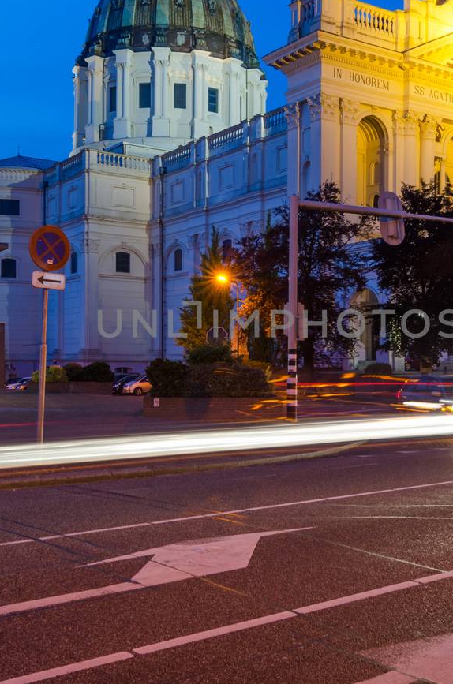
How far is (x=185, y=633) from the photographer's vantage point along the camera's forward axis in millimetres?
5886

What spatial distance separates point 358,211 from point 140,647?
21155mm

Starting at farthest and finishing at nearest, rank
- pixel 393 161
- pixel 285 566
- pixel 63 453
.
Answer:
pixel 393 161
pixel 63 453
pixel 285 566

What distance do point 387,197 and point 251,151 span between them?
49.8 meters

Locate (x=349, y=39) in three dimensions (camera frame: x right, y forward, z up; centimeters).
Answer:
(754, 5582, 1860)

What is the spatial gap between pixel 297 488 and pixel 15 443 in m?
7.46

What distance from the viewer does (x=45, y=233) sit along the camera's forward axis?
16136 millimetres

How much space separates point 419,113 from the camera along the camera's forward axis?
60.5m

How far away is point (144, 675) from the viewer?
512 centimetres

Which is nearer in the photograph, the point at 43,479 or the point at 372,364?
the point at 43,479

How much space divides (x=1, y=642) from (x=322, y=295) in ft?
106

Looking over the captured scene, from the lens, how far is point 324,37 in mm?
54762

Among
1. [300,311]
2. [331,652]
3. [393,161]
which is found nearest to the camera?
[331,652]

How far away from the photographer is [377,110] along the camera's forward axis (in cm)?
5941

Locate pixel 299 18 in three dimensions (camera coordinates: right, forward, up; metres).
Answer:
(4.59, 57.20, 20.30)

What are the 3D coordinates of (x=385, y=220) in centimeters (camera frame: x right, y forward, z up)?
(448, 2566, 342)

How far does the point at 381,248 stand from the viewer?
4273cm

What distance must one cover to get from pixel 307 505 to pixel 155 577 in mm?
4036

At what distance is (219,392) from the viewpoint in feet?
87.3

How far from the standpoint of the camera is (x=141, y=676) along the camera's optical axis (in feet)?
16.8

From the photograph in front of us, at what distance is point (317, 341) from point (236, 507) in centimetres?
2934

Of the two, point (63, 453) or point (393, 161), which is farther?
point (393, 161)

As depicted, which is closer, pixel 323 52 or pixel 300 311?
pixel 300 311
